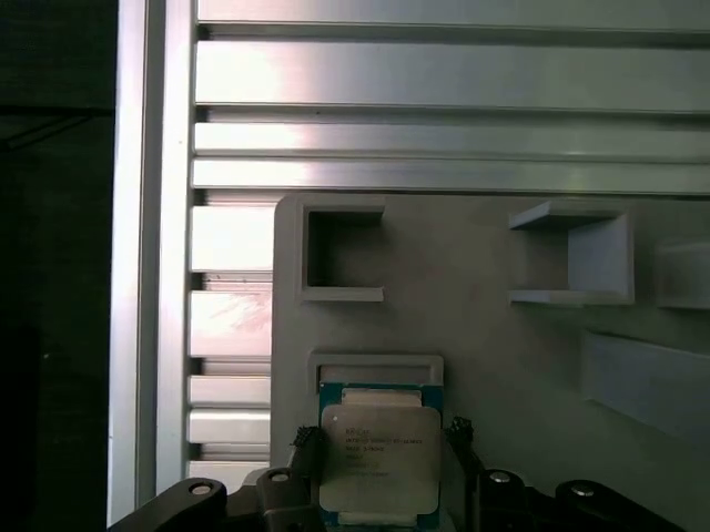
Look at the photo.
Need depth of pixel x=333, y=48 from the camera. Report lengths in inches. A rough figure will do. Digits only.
8
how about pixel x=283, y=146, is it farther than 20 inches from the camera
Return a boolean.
False
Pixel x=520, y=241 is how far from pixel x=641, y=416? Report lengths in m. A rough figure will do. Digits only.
0.08
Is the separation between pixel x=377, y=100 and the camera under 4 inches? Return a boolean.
False
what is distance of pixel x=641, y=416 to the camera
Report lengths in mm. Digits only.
162
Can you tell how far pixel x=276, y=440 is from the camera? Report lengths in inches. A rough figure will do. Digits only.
8
